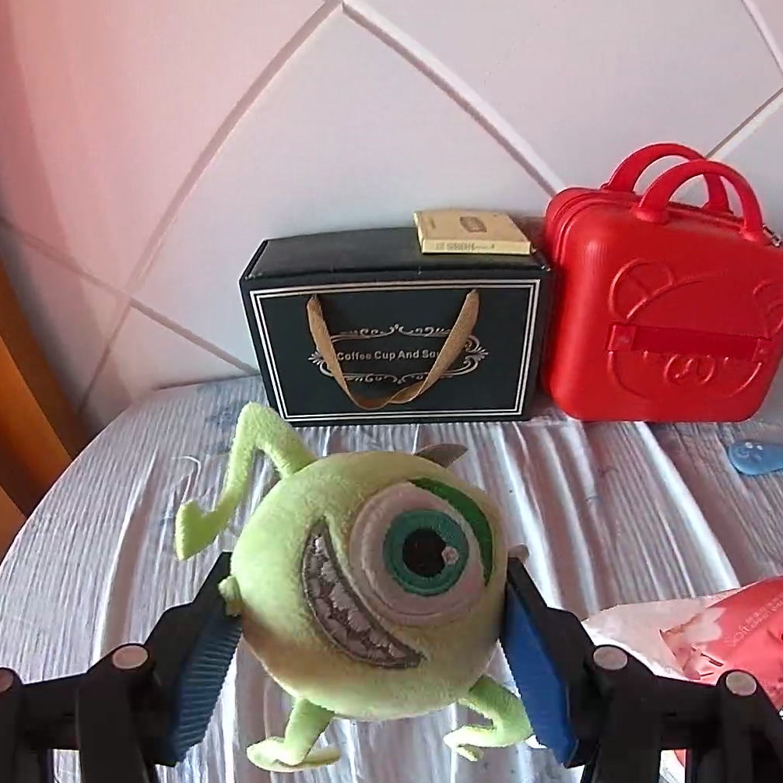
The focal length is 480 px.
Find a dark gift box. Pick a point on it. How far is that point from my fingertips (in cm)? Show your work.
Where the fingertips would meet: at (364, 566), depth ≈ 13.1 cm
Dark gift box: at (398, 313), depth ≈ 41.9 cm
Ahead = object depth − fingertip depth = 41.9 − 13.1 = 28.8 cm
Right of the fingertips ≈ 3.0 cm
Down from the fingertips ≈ -15.0 cm
Straight-line distance = √(ahead² + right² + down²) = √(28.8² + 3.0² + (-15.0)²) = 32.6 cm
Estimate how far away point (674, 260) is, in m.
0.334
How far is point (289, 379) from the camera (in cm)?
48.0
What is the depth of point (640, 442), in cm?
46.5
